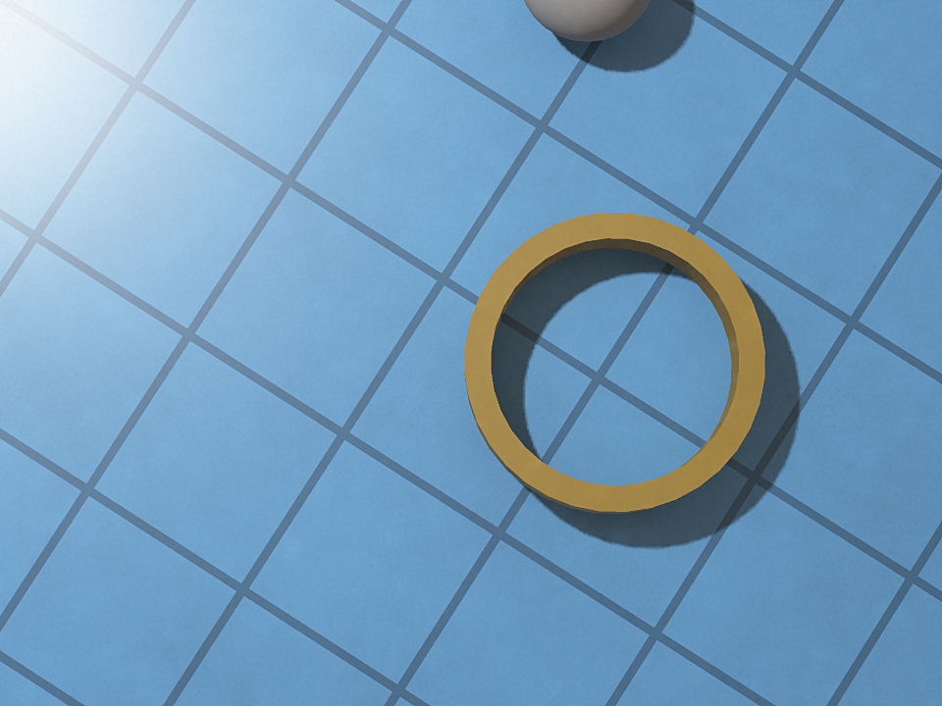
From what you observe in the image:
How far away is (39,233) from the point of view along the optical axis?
2.776 feet

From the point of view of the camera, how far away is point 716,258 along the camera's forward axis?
32.32 inches

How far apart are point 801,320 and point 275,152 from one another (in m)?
0.17

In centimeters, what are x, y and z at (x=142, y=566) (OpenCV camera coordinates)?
(-10.3, 6.7, 83.7)

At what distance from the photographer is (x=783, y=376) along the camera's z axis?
0.84m

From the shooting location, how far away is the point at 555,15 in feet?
2.69

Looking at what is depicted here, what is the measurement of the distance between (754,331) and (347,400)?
0.13m

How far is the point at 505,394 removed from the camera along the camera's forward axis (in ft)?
2.76

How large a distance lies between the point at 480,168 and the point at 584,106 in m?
0.04

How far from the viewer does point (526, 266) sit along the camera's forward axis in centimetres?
82.1

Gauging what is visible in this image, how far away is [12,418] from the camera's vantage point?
0.84 meters

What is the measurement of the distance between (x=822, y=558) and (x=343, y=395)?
0.520ft

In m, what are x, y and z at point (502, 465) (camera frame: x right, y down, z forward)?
(0.010, 0.035, 0.837)

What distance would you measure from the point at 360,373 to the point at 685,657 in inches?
5.32

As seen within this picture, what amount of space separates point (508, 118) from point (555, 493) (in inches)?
4.85

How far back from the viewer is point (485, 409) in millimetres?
817

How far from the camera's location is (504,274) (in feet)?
2.69

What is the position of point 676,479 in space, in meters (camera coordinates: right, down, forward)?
(0.063, 0.038, 0.815)
